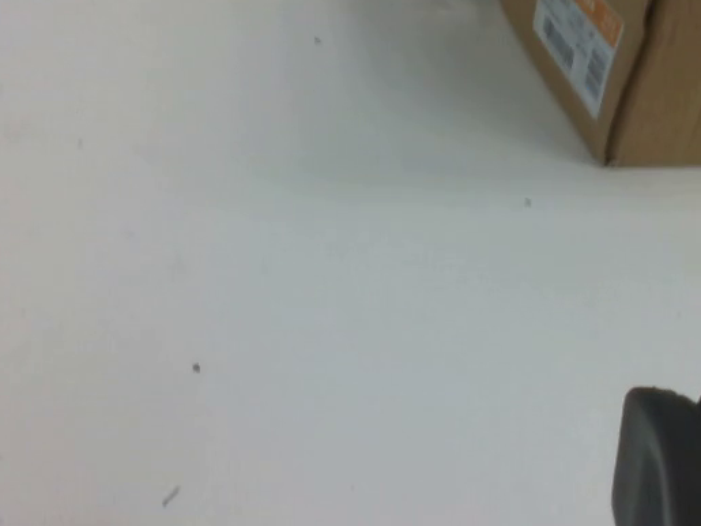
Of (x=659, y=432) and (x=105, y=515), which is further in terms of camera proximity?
(x=105, y=515)

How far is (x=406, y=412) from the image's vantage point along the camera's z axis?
26.5cm

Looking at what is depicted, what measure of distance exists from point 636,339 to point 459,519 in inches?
4.15

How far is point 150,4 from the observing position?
0.499m

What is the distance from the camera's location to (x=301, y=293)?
30.8cm

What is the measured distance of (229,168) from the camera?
14.55 inches

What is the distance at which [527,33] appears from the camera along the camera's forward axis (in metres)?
0.477

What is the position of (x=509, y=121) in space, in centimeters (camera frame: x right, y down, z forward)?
(8.0, -7.1, 41.6)

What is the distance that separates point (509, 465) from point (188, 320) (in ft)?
0.398

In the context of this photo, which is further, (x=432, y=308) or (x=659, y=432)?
(x=432, y=308)

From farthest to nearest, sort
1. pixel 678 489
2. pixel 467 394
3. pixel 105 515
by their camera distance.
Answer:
1. pixel 467 394
2. pixel 105 515
3. pixel 678 489

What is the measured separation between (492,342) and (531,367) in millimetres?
17

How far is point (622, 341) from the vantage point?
11.65 inches

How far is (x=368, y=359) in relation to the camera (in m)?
0.283

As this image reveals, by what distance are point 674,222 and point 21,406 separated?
267mm

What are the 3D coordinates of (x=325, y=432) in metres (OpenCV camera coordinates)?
(-0.008, 0.053, 0.257)

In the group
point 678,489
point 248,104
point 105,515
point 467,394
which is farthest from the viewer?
point 248,104

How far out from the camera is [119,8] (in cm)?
49.1

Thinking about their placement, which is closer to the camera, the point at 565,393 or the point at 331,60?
the point at 565,393

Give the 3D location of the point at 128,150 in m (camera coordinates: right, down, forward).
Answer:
(-0.099, -0.050, 0.376)

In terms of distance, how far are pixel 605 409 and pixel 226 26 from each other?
32.1 centimetres

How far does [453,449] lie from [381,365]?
0.133ft

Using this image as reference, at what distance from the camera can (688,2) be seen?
328mm
